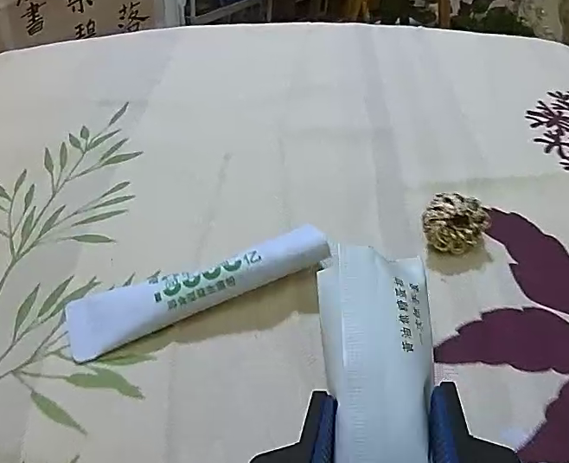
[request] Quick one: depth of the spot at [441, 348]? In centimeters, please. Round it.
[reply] The spot at [441, 348] appears at a camera distance of 16 cm.
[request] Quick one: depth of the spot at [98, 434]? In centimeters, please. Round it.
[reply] The spot at [98, 434] appears at a camera distance of 15 cm.
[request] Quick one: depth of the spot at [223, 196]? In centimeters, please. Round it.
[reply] The spot at [223, 196] appears at a camera distance of 22 cm.
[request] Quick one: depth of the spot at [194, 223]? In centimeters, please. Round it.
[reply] The spot at [194, 223] appears at a camera distance of 21 cm.
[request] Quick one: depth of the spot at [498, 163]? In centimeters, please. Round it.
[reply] The spot at [498, 163] appears at a camera distance of 24 cm.
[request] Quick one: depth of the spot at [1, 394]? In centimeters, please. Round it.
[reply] The spot at [1, 394] appears at a camera distance of 15 cm.
